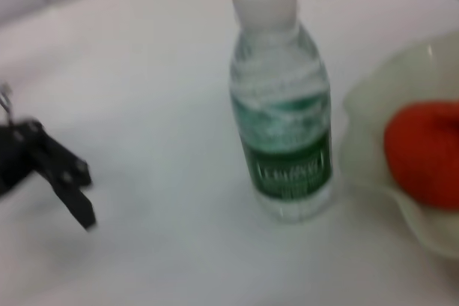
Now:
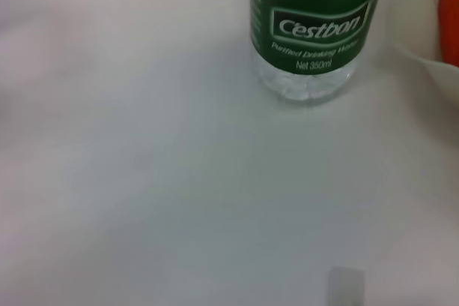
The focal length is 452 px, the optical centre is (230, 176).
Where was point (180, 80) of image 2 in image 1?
[204, 216]
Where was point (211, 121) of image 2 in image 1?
[229, 244]
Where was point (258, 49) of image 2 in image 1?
[257, 189]
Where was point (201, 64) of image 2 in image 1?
[218, 202]
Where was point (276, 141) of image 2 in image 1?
[280, 253]
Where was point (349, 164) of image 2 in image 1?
[338, 264]
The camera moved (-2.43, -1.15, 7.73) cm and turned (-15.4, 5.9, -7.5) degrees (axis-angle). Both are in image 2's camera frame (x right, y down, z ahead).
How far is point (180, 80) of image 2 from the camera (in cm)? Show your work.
In image 1: (204, 216)
Lens distortion: small
Corrected for the turn = (204, 216) rotated by (15.4, -5.9, 7.5) degrees = (159, 86)
Disparity in x = 159 - 180 = -21 px
Pixels from centre = 159 - 230 = -71 px
Depth = (focal length * move right - pixels from centre * move ahead) / disparity = (452 * (-2.43) - (-71) * 7.73) / (-21) = (-1098.36 - (-548.83)) / (-21) = -549.53 / (-21) = 26.2 cm
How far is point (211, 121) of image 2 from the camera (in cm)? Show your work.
In image 1: (229, 244)
Lens distortion: small
Corrected for the turn = (229, 244) rotated by (15.4, -5.9, 7.5) degrees = (181, 118)
Disparity in x = 181 - 211 = -30 px
Pixels from centre = 181 - 230 = -49 px
Depth = (focal length * move right - pixels from centre * move ahead) / disparity = (452 * (-2.43) - (-49) * 7.73) / (-30) = (-1098.36 - (-378.77)) / (-30) = -719.59 / (-30) = 24.0 cm
